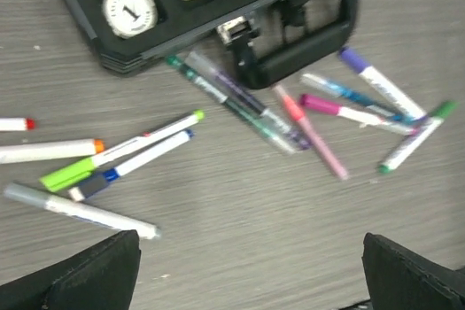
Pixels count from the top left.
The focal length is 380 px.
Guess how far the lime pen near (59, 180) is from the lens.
30 cm
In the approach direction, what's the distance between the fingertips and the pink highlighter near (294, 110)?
21 cm
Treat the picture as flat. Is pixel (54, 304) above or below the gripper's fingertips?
below
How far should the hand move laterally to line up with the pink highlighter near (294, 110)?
right 4 cm
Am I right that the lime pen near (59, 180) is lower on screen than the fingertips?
no
